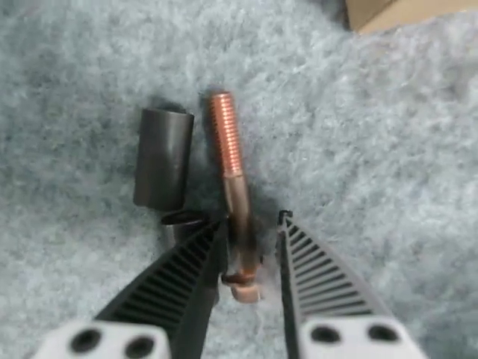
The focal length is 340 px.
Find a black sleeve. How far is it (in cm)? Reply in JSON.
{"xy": [163, 157], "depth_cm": 11.4}
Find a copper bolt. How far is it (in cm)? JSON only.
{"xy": [230, 160], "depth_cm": 11.9}
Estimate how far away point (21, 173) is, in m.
0.128
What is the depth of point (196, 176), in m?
0.127
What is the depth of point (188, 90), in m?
0.123
